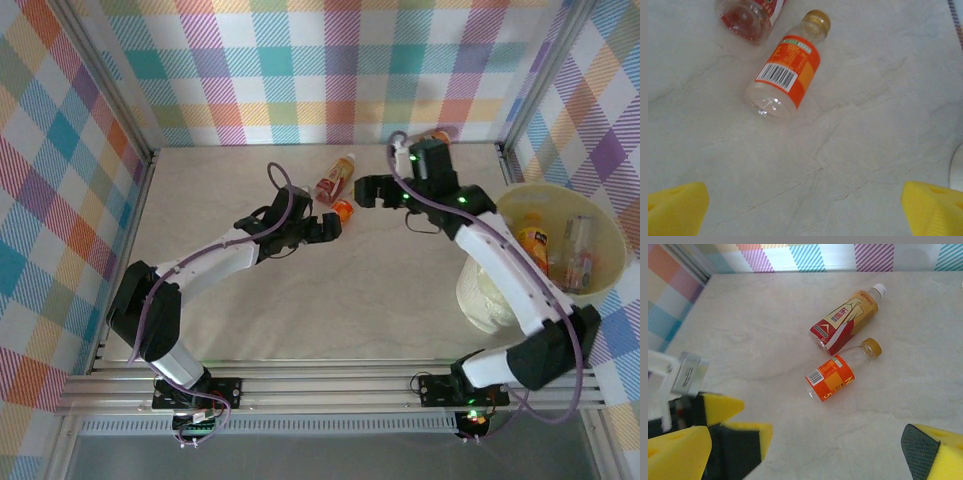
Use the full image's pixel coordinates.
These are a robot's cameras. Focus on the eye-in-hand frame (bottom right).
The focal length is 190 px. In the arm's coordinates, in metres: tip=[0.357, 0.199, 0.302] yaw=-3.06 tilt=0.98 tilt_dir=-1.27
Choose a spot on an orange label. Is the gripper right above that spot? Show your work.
Orange label: pixel (832, 377)
Spot straight below the gripper: (858, 456)
Offset right in the image ≈ -0.022 m
Offset up in the image ≈ 0.126 m
Image right, in the arm's axes = (cos(yaw), sin(yaw)) = (cos(-3.06), sin(-3.06)) = (-0.997, -0.082)
Image up, in the arm's axes = (-sin(yaw), cos(yaw)) = (0.082, -0.997)
Move = offset right × image right + offset up × image up = -0.022 × (-0.997, -0.082) + 0.126 × (0.082, -0.997) = (0.032, -0.124) m
New position = tip + move = (0.357, 0.199) + (0.032, -0.124) = (0.389, 0.075) m
Length of the move = √(0.032² + (-0.124)²) = 0.128 m
Lined up (within 0.02 m)? 0.128 ≥ 0.02, so no
